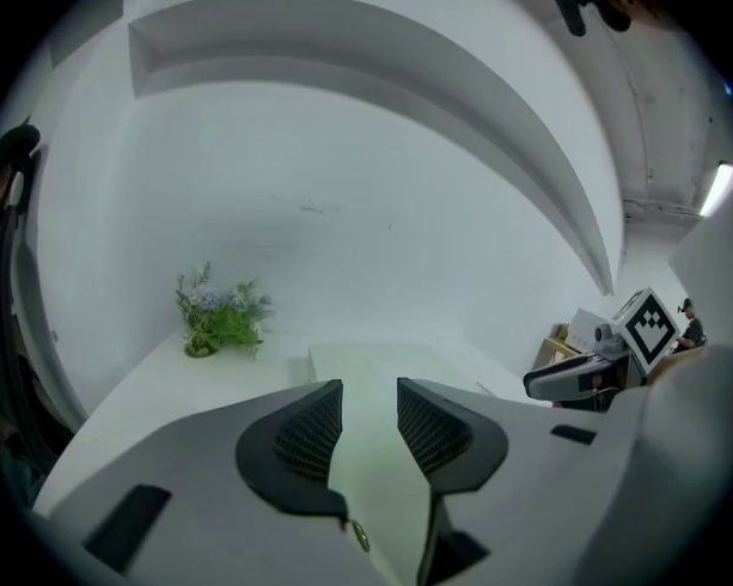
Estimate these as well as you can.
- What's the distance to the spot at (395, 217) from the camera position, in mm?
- Its depth is about 396 mm.
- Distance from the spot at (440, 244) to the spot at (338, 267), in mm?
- That's roughly 272 mm.
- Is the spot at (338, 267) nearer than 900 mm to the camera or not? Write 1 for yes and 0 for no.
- 1
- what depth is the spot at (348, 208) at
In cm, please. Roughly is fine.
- I'd say 36 cm.
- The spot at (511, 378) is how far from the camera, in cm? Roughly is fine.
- The depth is 37 cm.
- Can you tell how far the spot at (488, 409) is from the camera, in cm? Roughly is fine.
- Its depth is about 6 cm.
